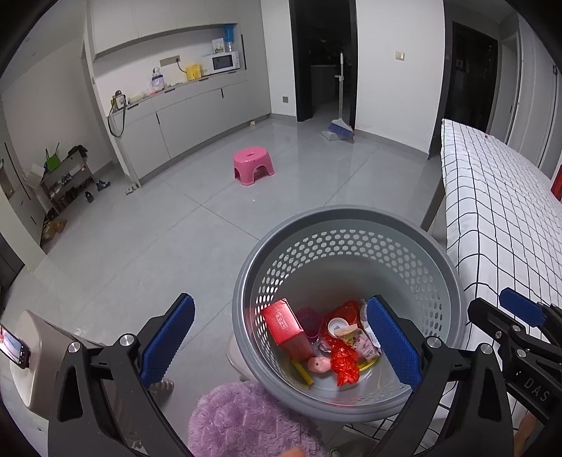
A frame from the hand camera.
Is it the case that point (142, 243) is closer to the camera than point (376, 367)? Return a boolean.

false

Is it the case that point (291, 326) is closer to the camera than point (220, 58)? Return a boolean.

true

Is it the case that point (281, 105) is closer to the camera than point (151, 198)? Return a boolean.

false

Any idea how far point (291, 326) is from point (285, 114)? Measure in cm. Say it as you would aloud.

three hundred seven centimetres

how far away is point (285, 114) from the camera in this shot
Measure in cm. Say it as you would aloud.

two hundred seventy centimetres

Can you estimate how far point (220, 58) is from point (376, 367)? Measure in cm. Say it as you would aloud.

two hundred seventy-nine centimetres

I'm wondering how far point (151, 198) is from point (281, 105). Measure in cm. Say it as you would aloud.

two hundred thirteen centimetres

